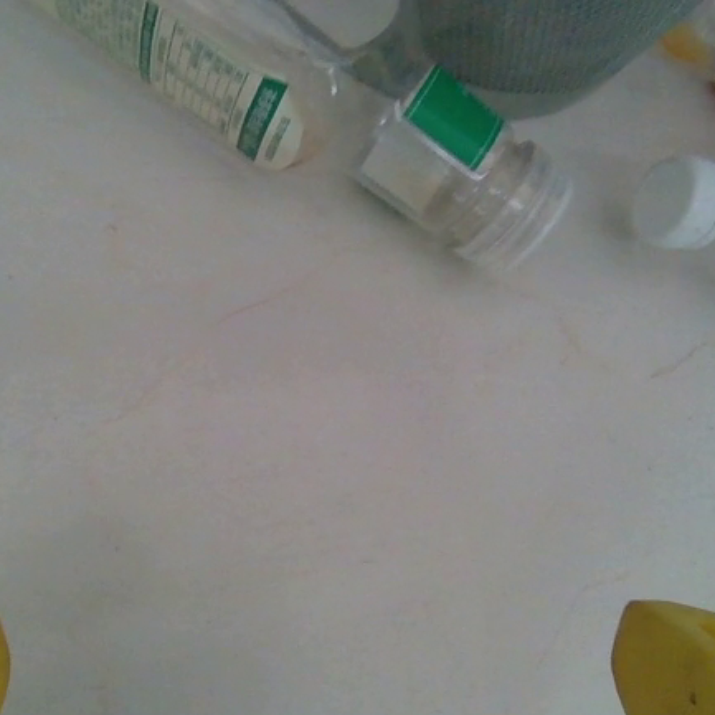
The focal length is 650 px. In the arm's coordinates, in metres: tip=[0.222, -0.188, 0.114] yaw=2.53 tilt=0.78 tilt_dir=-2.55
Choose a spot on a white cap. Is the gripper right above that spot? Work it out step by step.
White cap: at (687, 197)
Where the gripper would land: (196, 606)
Error right in the picture ≈ 0.156 m
Error up in the picture ≈ 0.131 m
Picture right, in the arm's axes = (cos(yaw), sin(yaw)) = (cos(2.53), sin(2.53)) = (-0.819, 0.574)
Picture up, in the arm's axes = (-sin(yaw), cos(yaw)) = (-0.574, -0.819)
Move = error right · picture right + error up · picture up = 0.156 · (-0.819, 0.574) + 0.131 · (-0.574, -0.819) = (-0.203, -0.018) m
New position = tip + move = (0.222, -0.188) + (-0.203, -0.018) = (0.019, -0.206) m
Distance to move = √((-0.203)² + (-0.018)²) = 0.204 m
Lined up (within 0.02 m)? 0.204 ≥ 0.02, so no
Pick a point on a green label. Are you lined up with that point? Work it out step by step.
Green label: at (446, 111)
Where the gripper would land: (196, 606)
Error right in the picture ≈ 0.058 m
Error up in the picture ≈ 0.136 m
Picture right, in the arm's axes = (cos(yaw), sin(yaw)) = (cos(2.53), sin(2.53)) = (-0.819, 0.574)
Picture up, in the arm's axes = (-sin(yaw), cos(yaw)) = (-0.574, -0.819)
Move = error right · picture right + error up · picture up = 0.058 · (-0.819, 0.574) + 0.136 · (-0.574, -0.819) = (-0.126, -0.078) m
New position = tip + move = (0.222, -0.188) + (-0.126, -0.078) = (0.096, -0.266) m
Distance to move = √((-0.126)² + (-0.078)²) = 0.148 m
Lined up (within 0.02 m)? 0.148 ≥ 0.02, so no
